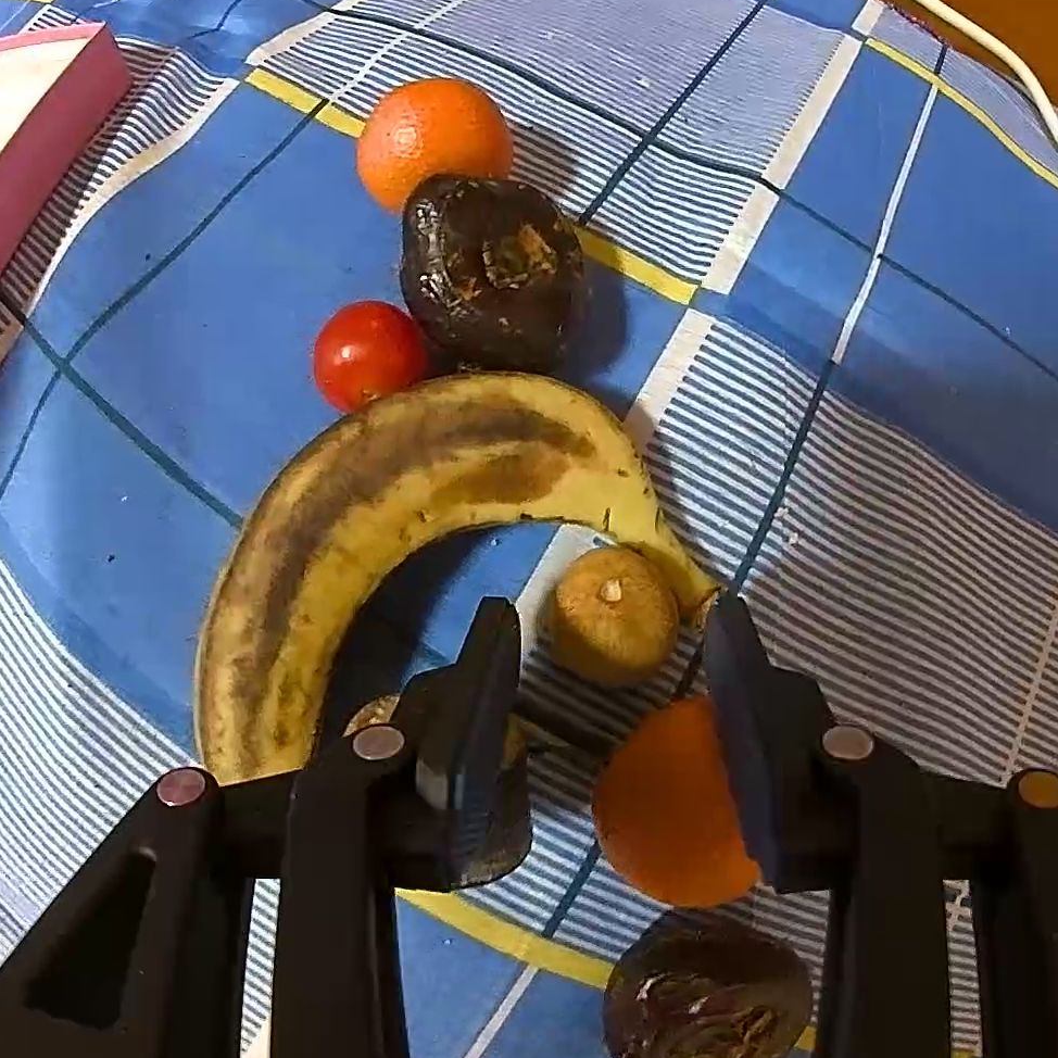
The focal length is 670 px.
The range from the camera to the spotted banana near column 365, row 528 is 12 cm.
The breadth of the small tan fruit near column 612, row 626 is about 3 cm.
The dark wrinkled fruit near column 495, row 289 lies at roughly 14 cm from the camera.
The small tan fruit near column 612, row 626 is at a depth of 13 cm.
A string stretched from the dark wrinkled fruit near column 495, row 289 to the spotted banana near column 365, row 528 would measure 6 cm.
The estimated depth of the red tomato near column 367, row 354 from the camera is 13 cm.
